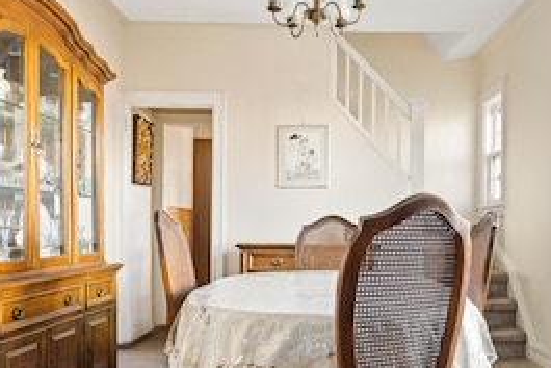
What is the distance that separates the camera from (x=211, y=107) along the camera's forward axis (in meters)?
5.51

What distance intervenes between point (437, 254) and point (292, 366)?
0.56 meters

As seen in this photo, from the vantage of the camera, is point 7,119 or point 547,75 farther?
point 547,75

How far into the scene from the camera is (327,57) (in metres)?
5.42

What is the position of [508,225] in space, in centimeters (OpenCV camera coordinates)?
(203, 36, 538)

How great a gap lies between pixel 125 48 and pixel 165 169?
1.34m

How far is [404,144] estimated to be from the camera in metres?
6.05

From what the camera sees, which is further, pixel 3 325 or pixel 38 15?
pixel 38 15

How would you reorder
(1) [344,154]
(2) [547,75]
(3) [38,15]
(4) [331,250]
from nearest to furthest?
(3) [38,15] < (4) [331,250] < (2) [547,75] < (1) [344,154]

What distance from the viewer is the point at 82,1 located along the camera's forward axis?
4.66m

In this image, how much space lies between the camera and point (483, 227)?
256cm

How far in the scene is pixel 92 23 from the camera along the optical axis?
191 inches

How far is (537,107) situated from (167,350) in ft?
11.5

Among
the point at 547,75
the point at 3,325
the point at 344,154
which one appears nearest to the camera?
the point at 3,325

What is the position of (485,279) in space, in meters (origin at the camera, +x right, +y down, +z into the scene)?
(0.89, 0.40, 2.60)

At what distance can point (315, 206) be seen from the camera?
5349 millimetres

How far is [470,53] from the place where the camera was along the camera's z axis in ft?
21.2

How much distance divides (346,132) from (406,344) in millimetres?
3857

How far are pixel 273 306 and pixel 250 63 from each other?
3.73 meters

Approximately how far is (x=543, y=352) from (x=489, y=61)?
2936 mm

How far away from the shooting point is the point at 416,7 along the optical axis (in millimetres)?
4880

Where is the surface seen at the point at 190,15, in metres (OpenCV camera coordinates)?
(-0.64, -1.31, 5.30)

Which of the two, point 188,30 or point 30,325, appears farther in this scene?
point 188,30
